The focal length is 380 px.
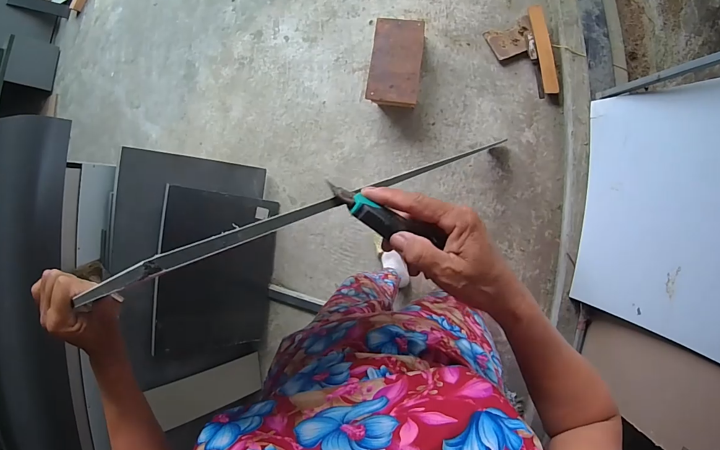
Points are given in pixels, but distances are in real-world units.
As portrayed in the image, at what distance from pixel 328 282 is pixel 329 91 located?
2.231 ft

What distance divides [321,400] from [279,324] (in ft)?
3.723

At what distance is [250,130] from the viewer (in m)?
1.375

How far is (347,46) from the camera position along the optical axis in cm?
126.3

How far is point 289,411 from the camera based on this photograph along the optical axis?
0.267 m

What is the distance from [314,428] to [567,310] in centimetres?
100.5

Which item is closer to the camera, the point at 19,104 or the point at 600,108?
the point at 600,108

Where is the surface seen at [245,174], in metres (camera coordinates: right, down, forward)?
(-0.398, -0.177, 1.283)

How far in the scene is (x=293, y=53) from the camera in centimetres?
130.1

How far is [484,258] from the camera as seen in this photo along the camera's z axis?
0.279 meters

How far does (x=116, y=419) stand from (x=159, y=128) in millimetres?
1437

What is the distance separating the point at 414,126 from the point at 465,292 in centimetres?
103.0

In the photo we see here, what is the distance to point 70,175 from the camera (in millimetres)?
703

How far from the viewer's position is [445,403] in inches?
10.03

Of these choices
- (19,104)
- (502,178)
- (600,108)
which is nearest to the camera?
(600,108)

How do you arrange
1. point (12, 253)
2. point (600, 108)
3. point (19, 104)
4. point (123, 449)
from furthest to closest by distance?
1. point (19, 104)
2. point (600, 108)
3. point (12, 253)
4. point (123, 449)

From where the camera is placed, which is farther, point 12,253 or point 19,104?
point 19,104

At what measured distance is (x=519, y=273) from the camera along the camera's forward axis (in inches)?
46.21

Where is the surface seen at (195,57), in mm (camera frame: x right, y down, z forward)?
(-682, -716, 1402)

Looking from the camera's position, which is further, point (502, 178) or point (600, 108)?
point (502, 178)

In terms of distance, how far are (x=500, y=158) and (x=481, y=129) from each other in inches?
4.43

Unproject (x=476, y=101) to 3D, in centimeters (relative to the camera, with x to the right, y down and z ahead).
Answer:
(39.0, -40.3, 117.9)

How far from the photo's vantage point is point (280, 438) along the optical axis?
0.768 feet
